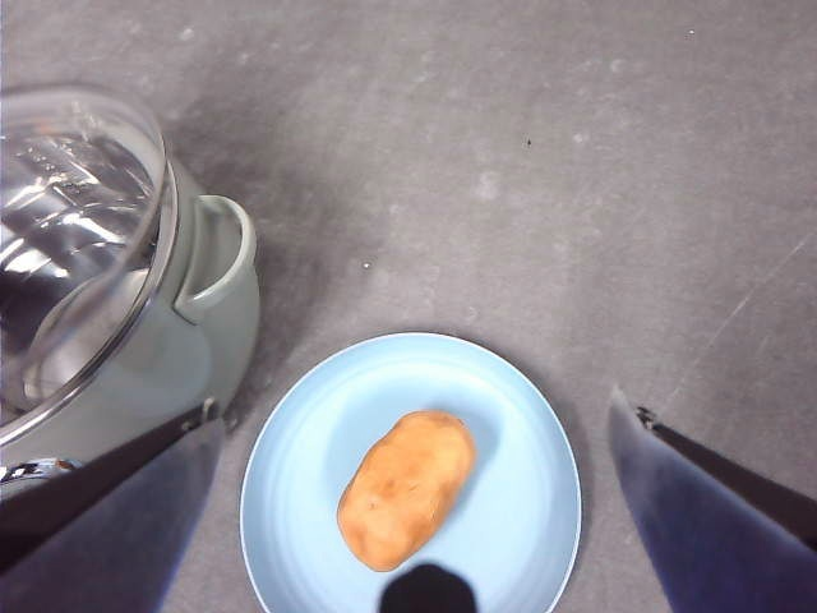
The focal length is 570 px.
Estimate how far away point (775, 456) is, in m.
0.34
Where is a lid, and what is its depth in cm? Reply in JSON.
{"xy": [83, 160], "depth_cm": 36.9}
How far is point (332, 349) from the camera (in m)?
0.41
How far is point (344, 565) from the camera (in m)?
0.34
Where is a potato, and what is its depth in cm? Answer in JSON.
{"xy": [398, 498], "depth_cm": 30.6}
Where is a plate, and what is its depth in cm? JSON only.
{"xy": [506, 539], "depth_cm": 34.0}
